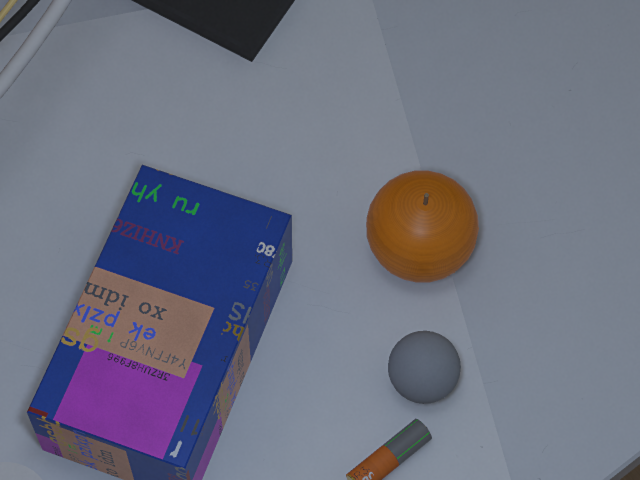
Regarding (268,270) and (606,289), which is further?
(606,289)

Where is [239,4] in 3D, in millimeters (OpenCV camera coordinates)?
(-49, -142, 1082)

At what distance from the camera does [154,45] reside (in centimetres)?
108.6

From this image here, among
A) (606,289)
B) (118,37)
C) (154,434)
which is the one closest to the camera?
(154,434)

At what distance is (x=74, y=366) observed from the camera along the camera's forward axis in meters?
0.930

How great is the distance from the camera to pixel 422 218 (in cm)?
97.4

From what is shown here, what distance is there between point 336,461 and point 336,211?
0.152 meters

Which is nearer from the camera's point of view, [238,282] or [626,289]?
[238,282]

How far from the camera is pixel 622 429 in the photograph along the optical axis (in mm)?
985

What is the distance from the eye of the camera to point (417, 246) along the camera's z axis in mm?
975

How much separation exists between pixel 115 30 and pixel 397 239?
23.9cm

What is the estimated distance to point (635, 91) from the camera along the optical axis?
107.7cm

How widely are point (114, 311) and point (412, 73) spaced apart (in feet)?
0.836

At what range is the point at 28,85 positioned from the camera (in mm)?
1074

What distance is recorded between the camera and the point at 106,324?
0.940 meters

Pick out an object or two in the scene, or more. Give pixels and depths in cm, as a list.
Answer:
- battery (392, 453): 96.3 cm

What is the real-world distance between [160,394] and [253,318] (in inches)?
2.74

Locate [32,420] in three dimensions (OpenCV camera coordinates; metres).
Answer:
(-0.150, 0.094, 0.930)
